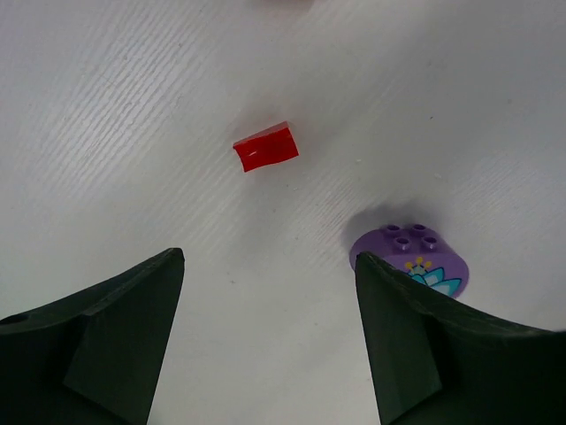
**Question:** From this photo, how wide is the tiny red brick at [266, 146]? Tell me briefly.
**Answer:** Width-wise, the tiny red brick at [266, 146] comes in at 1.8cm.

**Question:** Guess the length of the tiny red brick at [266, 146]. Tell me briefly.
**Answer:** Physically, the tiny red brick at [266, 146] is about 3.1cm in length.

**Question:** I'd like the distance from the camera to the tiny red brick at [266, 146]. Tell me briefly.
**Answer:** The tiny red brick at [266, 146] sits 18.0cm from the camera.

